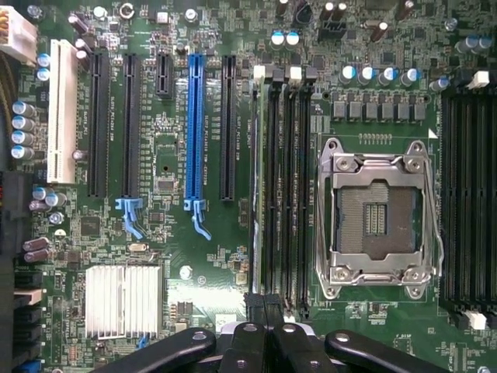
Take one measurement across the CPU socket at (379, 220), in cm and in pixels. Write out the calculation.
Actual span ≈ 8.3 cm
Edges: (379, 154), (379, 284)
Span in the image = 284 - 154 = 130 px
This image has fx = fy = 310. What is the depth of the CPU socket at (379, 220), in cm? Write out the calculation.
Distance = focal length · actual span / span in the image = 310 · 8.3 / 130 = 19.8 cm
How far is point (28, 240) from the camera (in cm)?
18.9
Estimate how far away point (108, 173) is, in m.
0.195
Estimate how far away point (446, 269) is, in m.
0.196
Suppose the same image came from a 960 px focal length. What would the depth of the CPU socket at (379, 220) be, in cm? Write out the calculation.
Distance = focal length · actual span / span in the image = 960 · 8.3 / 130 = 61.3 cm
